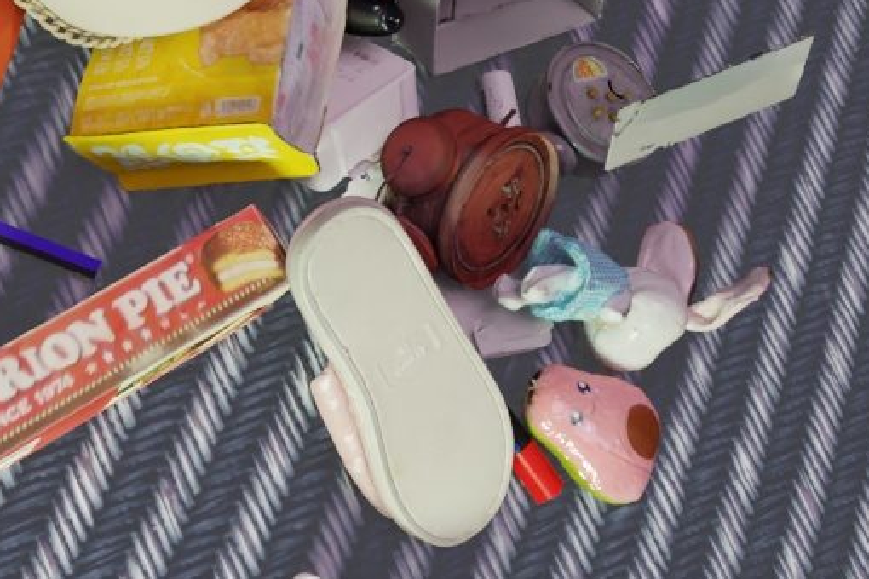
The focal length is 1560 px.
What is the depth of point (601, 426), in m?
1.08
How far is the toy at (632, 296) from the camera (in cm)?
111.5
